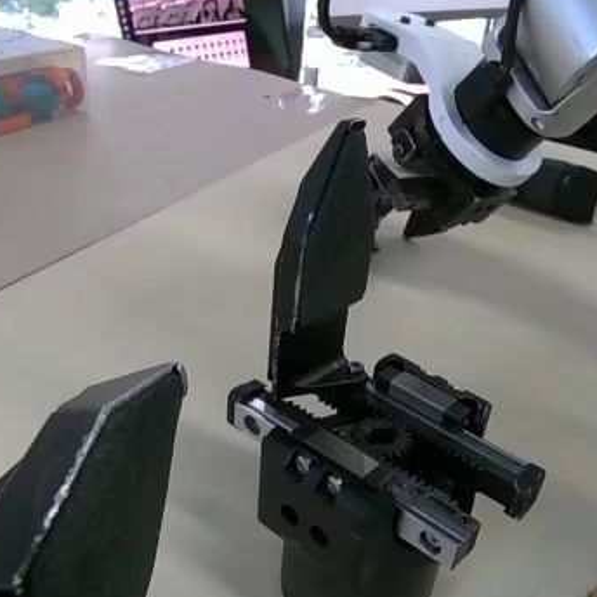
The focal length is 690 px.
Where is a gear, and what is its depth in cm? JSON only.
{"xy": [373, 436], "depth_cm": 18.5}
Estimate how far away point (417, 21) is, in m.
0.32
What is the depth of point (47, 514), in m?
0.06
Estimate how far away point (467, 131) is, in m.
0.31
